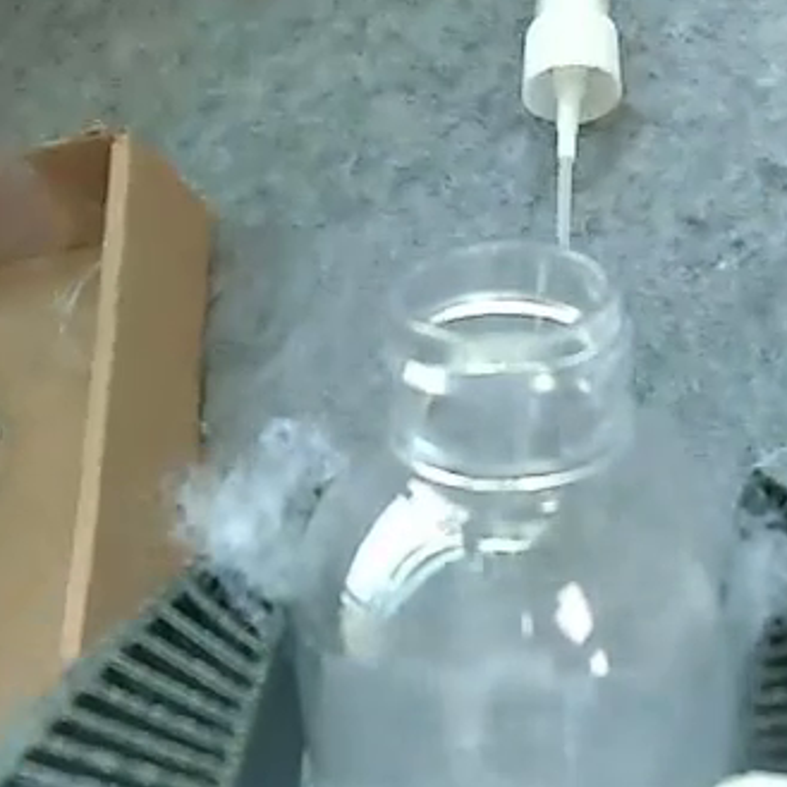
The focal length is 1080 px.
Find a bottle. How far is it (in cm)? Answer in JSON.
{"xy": [515, 675], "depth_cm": 10.0}
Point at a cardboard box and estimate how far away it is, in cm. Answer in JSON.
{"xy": [27, 568], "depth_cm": 27.8}
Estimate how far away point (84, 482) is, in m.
0.23
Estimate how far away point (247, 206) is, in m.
0.29
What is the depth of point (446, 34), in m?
0.28
